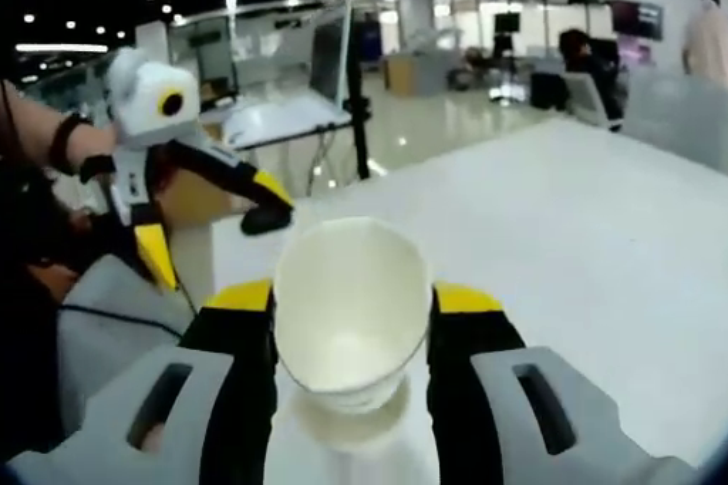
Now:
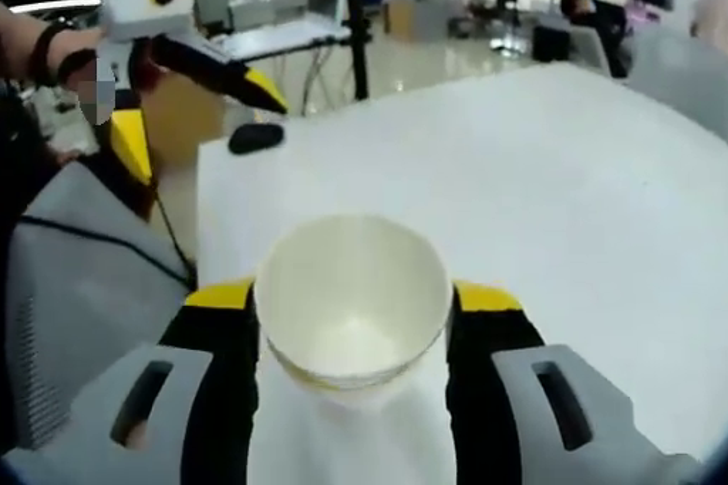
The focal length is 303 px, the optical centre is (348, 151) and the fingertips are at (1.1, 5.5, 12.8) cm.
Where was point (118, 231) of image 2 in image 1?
[149, 313]
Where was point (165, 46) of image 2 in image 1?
[177, 148]
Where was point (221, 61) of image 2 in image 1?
[230, 164]
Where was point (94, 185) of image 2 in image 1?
[125, 274]
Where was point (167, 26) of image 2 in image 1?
[176, 132]
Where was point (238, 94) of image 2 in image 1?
[248, 195]
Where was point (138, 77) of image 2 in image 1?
[154, 180]
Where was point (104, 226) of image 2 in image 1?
[136, 311]
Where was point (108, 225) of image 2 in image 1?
[140, 309]
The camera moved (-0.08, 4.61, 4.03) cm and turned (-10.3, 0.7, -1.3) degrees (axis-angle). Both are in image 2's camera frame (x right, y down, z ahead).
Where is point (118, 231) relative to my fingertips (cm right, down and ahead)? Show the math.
Match in image 1: (149, 313)
Lens distortion: large, but it has little effect on this depth
Without the rotation = (149, 313) rotated by (10.3, -0.7, 1.3) degrees = (156, 245)
Disparity in x = 156 − 118 = 38 px
Pixels from centre = 156 − 348 = -192 px
Depth = (focal length × move right − pixels from centre × move ahead) ÷ disparity = (303 × (-0.08) − (-192) × 4.03) ÷ 38 = (-24.24 − (-773.76)) ÷ 38 = 749.52 ÷ 38 = 19.7 cm
Right of the camera ≈ -19.7 cm
Down from the camera ≈ 6.8 cm
Offset = (right, down, depth) − fingertips = (-19.7, 6.8, 19.7) − (1.1, 5.5, 12.8) = (-20.8, 1.3, 6.9) cm
Is that point where the fingertips would close? no
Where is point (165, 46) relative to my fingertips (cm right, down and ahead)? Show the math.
Match in image 1: (177, 148)
Lens distortion: too large to triangulate
Depth by eye ≈ 21.7 cm
Right of the camera ≈ -16.0 cm
Down from the camera ≈ -9.2 cm
Offset = (right, down, depth) − fingertips = (-16.0, -9.2, 21.7) − (1.1, 5.5, 12.8) = (-17.1, -14.7, 8.9) cm
Is that point where the fingertips would close? no
